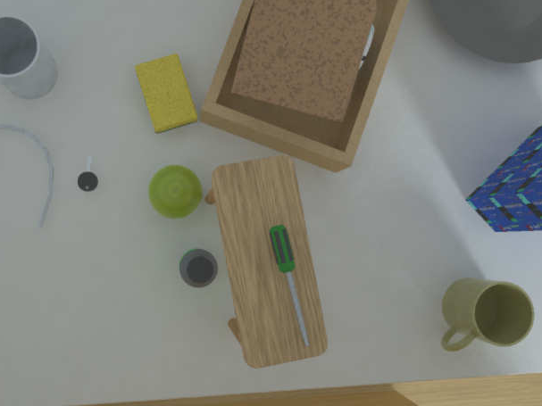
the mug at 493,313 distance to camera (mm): 860
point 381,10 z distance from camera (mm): 866
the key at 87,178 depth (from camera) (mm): 787
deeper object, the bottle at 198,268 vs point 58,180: point 58,180
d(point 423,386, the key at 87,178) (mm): 1273
